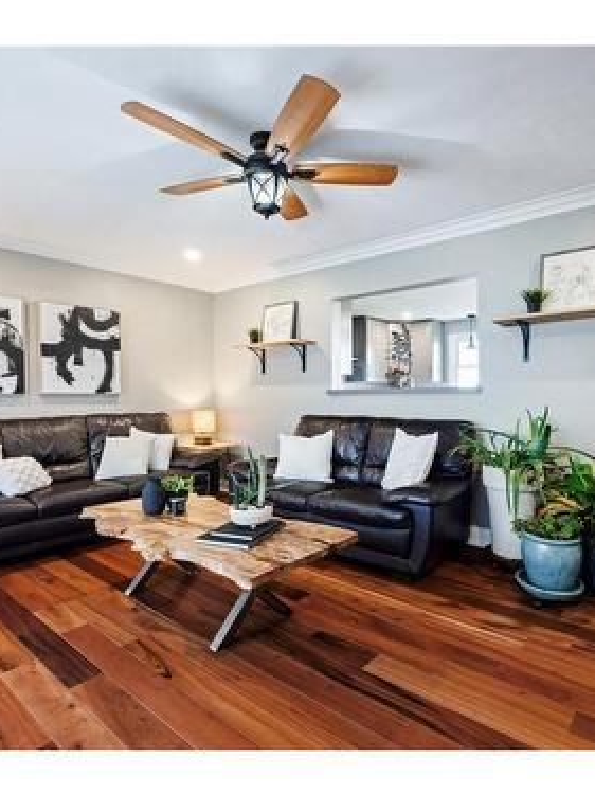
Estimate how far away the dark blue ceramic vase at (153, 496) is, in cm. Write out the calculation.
Endpoints: (152, 476), (155, 516)
Actual size: about 23.0 cm
Size in pixels = sqrt((155 - 152)^2 + (516 - 476)^2) = 40 px
Focal length: about 440 px
Depth = focal length * actual size / size in pixels = 440 * 23.0 / 40 = 253.0 cm
